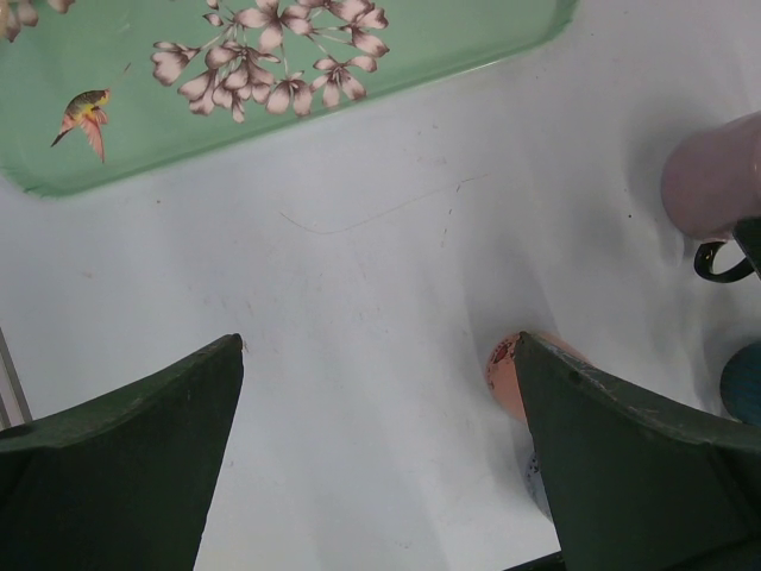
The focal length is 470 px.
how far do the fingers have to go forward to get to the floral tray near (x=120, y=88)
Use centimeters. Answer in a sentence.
Along the tool axis, the floral tray near (x=120, y=88) sits beyond the tool tip by 25.4 cm.
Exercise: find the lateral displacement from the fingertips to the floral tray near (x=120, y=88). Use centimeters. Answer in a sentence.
The off-center distance of the floral tray near (x=120, y=88) from the gripper centerline is 19.5 cm to the left.
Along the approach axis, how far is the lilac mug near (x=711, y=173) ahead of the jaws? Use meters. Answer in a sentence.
In the gripper's forward direction, the gap from the tips to the lilac mug near (x=711, y=173) measures 0.187 m.
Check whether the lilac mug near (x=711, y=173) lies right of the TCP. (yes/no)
Yes
